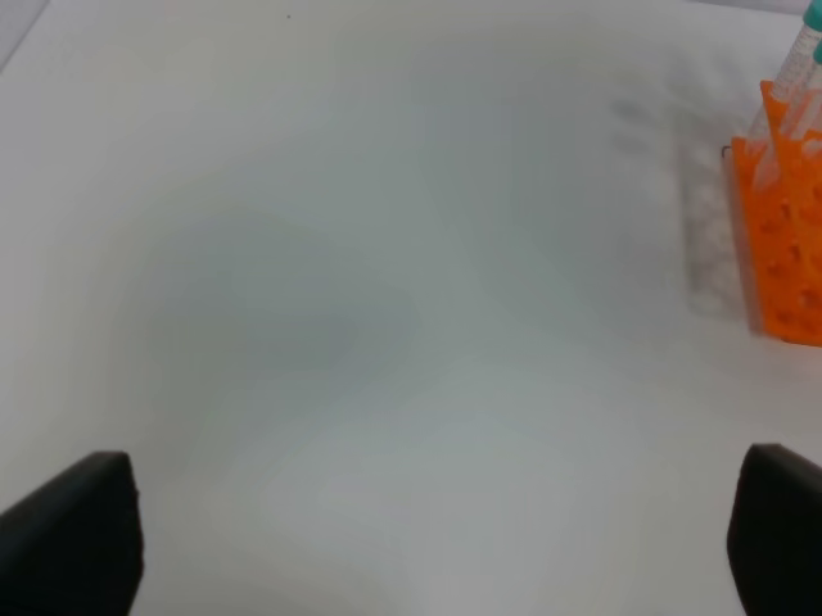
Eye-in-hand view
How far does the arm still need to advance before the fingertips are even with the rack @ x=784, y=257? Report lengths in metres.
Close to 0.345 m.
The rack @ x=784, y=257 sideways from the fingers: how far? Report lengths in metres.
Just about 0.218 m right.
